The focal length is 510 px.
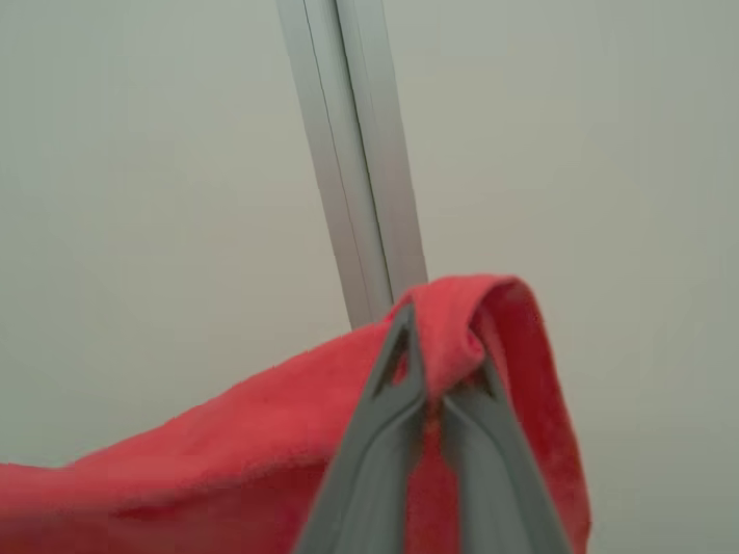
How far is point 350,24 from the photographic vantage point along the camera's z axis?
1.135 feet

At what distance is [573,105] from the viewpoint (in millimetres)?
313

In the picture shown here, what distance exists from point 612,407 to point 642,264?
0.114 m

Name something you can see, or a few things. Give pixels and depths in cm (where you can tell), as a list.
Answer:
- aluminium post (347,131): 36.5 cm
- garment (87,526)

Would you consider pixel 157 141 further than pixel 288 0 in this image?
Yes

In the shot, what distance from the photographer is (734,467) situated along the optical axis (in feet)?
1.136

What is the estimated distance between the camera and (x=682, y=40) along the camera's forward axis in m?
0.285

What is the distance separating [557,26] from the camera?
0.998 ft

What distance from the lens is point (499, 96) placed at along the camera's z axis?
1.066 feet

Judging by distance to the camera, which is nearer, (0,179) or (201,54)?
(201,54)

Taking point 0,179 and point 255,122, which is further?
point 0,179

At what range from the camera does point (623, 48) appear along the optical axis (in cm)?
29.6

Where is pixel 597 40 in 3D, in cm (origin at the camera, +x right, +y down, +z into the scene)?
(14.0, -14.8, 29.9)

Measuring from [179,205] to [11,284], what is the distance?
19.2 centimetres

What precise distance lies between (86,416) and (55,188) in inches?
8.38

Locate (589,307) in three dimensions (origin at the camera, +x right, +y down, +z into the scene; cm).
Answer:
(15.7, 2.1, 34.5)

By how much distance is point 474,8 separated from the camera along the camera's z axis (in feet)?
1.039

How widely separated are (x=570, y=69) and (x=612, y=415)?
0.251 meters
